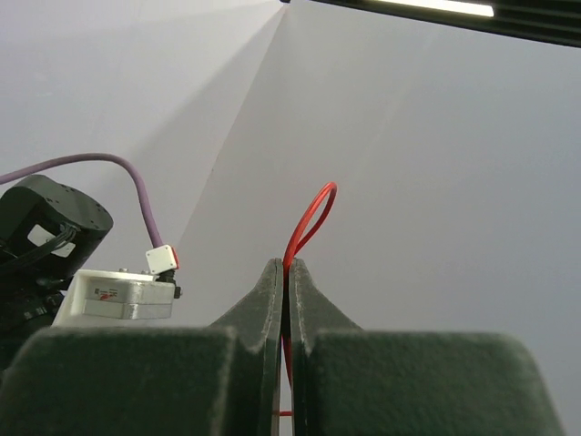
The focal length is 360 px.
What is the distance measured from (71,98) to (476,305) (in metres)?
0.785

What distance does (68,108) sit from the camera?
0.662 metres

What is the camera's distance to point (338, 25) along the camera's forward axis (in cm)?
78.6

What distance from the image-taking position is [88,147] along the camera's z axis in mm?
718

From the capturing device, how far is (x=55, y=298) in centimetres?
27.1

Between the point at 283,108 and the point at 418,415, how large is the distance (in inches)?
33.67

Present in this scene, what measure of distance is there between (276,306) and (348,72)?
745 millimetres

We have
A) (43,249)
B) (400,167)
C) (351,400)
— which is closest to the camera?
(351,400)

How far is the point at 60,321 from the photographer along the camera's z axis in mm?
216

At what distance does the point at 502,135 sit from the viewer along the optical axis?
1.842 feet

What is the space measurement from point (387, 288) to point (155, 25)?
0.667 meters

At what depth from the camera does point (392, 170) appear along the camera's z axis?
0.657 m

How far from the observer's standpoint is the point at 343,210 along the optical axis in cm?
70.2

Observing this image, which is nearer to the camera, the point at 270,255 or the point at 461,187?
the point at 461,187

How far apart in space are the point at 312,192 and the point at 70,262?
53.6 cm

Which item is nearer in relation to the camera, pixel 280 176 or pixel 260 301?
pixel 260 301

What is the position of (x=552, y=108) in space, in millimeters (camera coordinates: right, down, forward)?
(390, -163, 528)

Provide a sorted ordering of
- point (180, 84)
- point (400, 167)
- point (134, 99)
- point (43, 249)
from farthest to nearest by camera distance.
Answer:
point (180, 84)
point (134, 99)
point (400, 167)
point (43, 249)

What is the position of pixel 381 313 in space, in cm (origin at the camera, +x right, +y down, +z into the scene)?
(15.8, 16.7, 62.2)

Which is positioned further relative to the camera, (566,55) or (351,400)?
(566,55)

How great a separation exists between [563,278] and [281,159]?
1.835ft

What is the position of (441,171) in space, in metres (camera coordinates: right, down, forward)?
(0.256, -0.079, 0.606)

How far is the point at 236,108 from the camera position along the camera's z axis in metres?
0.910
